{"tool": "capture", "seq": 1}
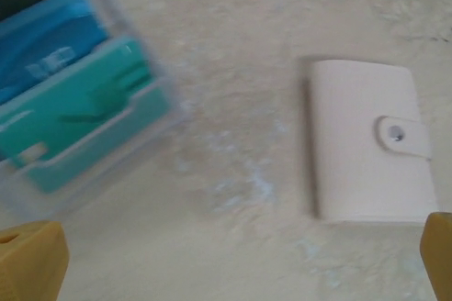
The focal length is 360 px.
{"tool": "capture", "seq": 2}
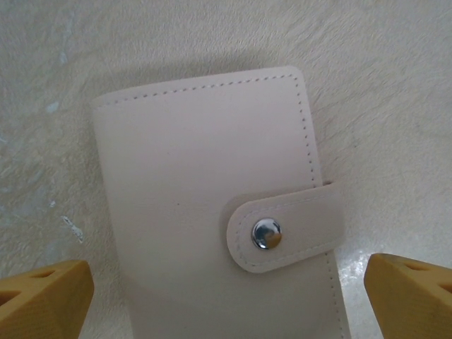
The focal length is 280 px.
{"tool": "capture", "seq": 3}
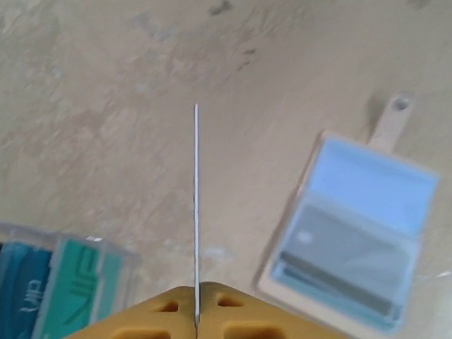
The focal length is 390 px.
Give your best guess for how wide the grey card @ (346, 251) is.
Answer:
0.096 m
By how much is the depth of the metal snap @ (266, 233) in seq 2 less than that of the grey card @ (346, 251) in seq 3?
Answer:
0.223 m
